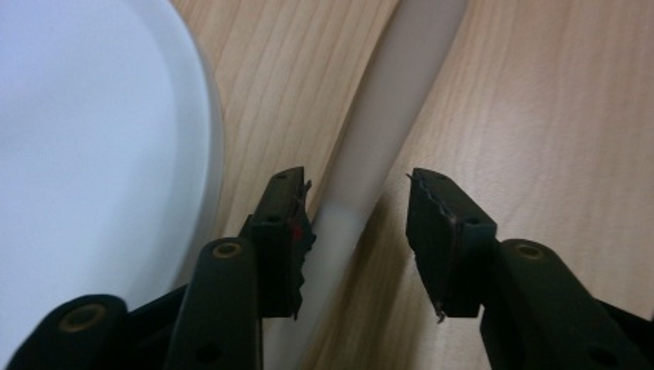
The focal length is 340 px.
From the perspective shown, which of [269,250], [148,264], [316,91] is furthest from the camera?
[316,91]

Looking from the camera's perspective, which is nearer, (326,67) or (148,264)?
(148,264)

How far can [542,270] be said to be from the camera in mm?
62

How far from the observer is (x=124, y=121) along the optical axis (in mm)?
120

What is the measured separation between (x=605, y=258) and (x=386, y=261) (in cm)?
7.3

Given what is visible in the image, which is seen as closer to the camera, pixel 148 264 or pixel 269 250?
pixel 269 250

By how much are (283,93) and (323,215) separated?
0.06m

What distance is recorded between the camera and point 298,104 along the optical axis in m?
0.13

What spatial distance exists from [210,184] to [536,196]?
114 millimetres

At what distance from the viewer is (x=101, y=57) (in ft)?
0.41

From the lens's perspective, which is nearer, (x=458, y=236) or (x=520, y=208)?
(x=458, y=236)

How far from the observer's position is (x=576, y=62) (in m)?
0.13

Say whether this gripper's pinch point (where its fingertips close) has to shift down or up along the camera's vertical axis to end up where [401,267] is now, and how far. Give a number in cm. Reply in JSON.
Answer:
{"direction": "down", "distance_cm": 2.2}

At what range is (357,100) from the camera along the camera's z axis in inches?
5.07

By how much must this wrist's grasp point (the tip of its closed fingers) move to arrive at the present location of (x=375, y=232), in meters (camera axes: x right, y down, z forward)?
(0.007, 0.010, 0.004)

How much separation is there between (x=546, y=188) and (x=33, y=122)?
0.19 m

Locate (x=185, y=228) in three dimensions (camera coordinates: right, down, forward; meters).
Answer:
(-0.046, 0.015, 0.110)

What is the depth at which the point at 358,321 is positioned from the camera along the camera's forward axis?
4.36 inches

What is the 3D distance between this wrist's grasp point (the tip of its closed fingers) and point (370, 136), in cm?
2.4

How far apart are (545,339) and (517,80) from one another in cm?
10.8

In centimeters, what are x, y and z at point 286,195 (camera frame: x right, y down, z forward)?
(-0.9, 0.3, 8.0)

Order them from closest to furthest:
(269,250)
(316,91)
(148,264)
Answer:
(269,250), (148,264), (316,91)

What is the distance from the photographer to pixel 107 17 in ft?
0.42

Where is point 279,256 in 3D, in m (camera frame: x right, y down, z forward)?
(-0.009, 0.015, 0.069)

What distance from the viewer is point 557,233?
0.372ft

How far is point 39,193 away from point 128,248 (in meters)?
0.04

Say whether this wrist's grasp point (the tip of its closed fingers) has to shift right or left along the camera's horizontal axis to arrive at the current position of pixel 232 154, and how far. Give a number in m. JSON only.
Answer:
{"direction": "left", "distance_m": 0.046}
